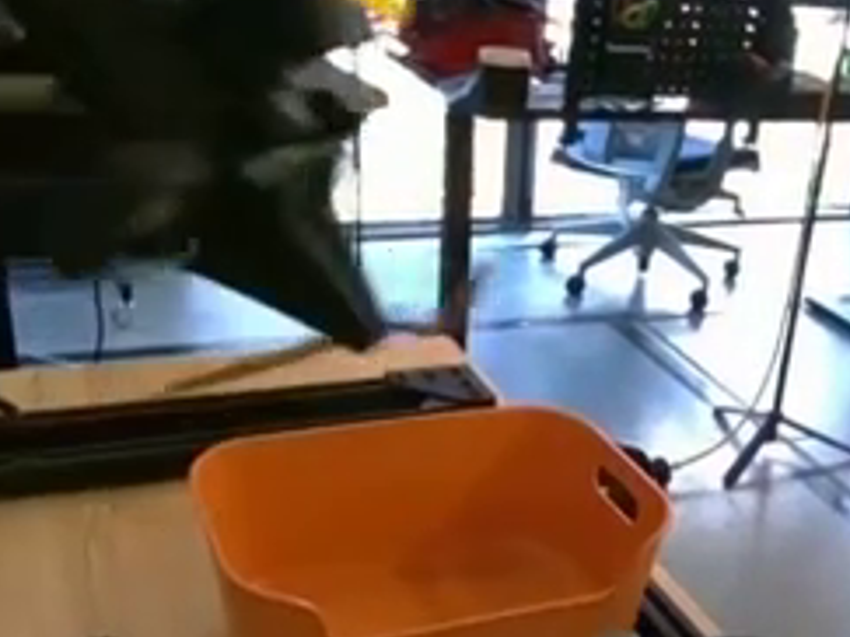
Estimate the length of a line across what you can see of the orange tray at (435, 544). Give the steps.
Actual span ~ 20.5 cm
Opposite edges: (225, 595), (671, 505)
Span in the image = sqrt((671 - 225)**2 + (595 - 505)**2) = 455 px
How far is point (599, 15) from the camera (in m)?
2.211
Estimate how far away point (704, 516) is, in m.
2.468
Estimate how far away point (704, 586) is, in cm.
222.3
